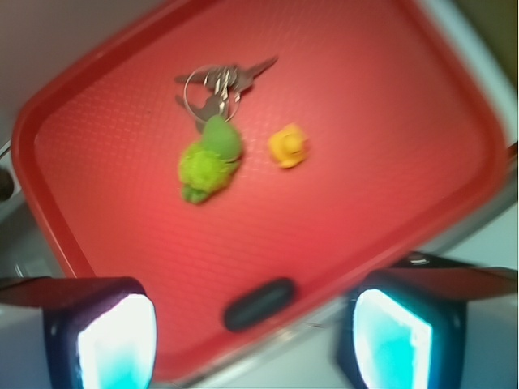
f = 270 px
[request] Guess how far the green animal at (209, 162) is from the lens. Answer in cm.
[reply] 21.1
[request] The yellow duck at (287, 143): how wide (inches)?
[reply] 1.2
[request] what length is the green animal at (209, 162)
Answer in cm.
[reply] 7.3
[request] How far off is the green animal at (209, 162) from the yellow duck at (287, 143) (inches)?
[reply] 2.5
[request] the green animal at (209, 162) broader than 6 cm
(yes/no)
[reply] No.
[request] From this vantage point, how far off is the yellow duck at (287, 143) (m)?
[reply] 0.215
